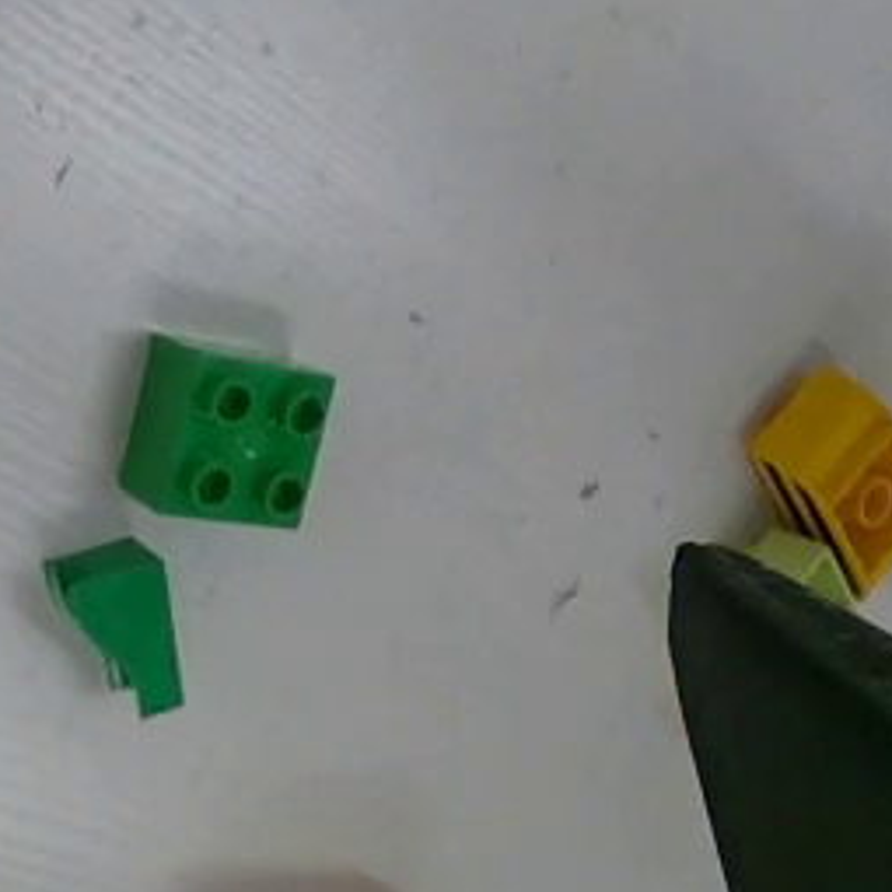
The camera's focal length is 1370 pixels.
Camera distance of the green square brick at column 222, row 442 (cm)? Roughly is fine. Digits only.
25

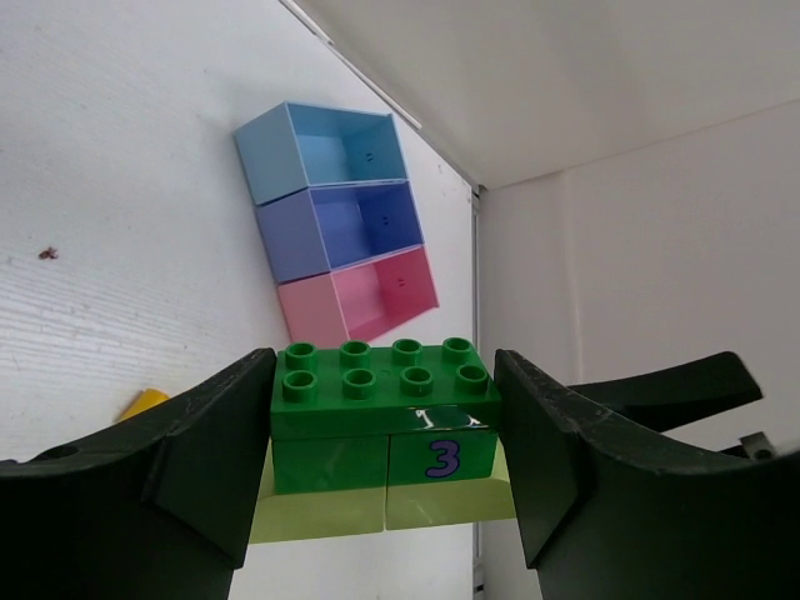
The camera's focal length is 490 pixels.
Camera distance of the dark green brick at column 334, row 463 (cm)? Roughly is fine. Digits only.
13

